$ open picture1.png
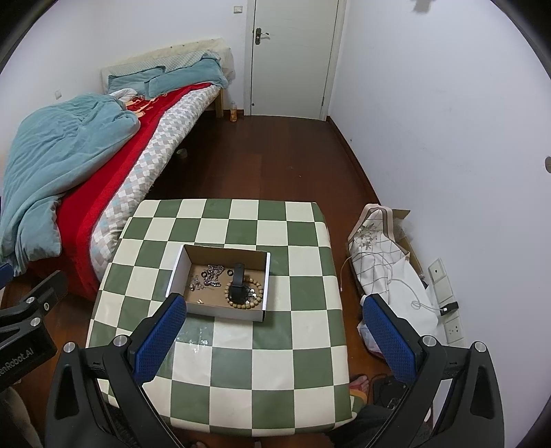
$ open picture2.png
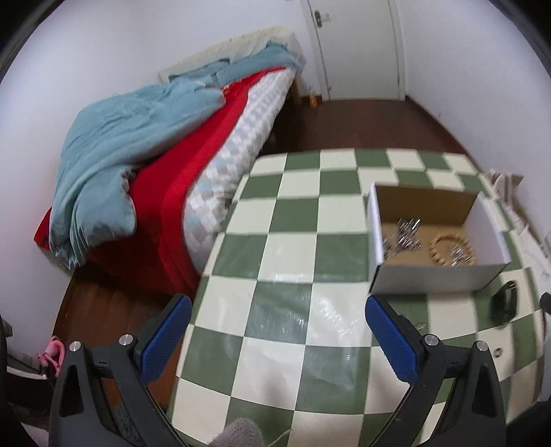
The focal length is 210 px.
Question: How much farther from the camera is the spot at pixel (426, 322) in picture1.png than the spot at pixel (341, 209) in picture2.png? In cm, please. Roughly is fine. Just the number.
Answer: 24

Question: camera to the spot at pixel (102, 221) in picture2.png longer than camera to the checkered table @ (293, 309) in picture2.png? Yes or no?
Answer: yes

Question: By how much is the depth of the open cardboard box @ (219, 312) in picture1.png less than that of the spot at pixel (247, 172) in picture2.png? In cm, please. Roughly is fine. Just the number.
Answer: 10

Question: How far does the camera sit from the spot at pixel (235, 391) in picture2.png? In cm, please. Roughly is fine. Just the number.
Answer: 19

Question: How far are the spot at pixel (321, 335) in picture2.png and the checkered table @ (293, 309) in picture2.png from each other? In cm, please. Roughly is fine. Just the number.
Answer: 5

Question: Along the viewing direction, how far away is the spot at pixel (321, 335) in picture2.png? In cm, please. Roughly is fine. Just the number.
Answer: 22

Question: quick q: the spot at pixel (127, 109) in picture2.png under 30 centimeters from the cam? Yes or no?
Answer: no

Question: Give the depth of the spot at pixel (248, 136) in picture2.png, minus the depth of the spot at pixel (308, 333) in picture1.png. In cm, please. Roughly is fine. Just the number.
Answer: 22

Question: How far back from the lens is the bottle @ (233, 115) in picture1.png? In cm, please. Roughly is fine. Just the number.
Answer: 200

